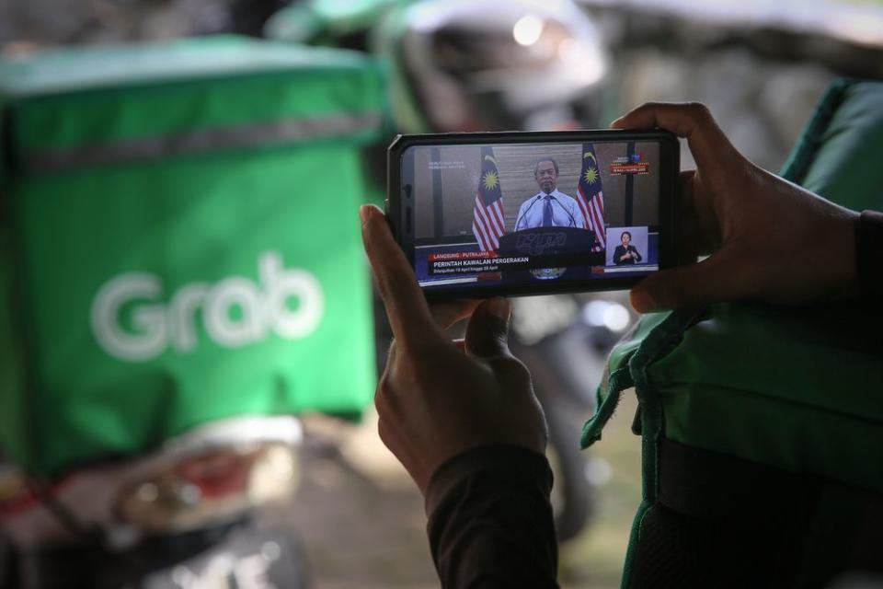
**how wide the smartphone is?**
About 0.088 m.

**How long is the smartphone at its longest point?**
About 0.158 m.

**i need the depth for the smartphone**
About 0.921 m.

